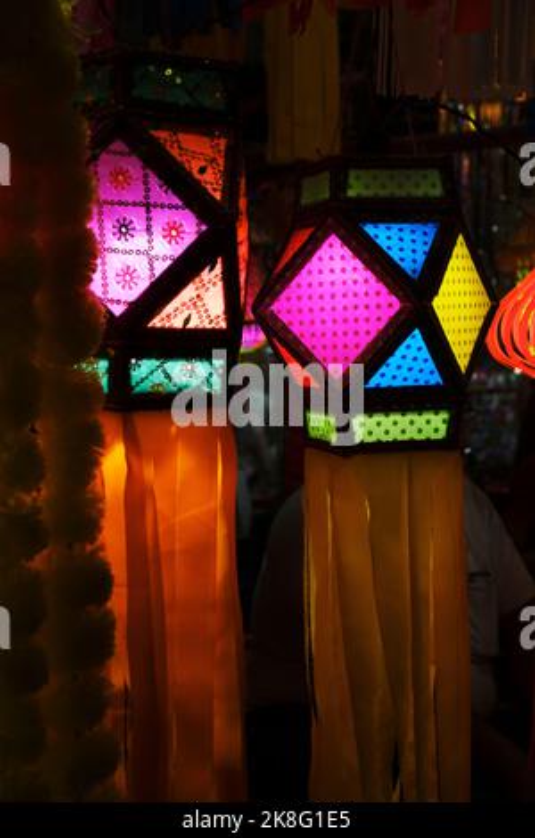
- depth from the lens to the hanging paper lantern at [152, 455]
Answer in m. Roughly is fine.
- about 1.3m
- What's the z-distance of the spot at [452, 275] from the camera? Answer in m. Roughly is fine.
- about 1.3m
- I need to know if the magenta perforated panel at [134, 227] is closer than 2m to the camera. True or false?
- true
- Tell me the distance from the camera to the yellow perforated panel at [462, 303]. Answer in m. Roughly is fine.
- about 1.3m
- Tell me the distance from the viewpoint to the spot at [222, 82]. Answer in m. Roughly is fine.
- about 1.3m
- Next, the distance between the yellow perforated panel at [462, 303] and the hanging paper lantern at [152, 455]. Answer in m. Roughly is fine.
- about 0.3m
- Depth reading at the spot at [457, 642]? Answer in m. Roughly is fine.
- about 1.4m
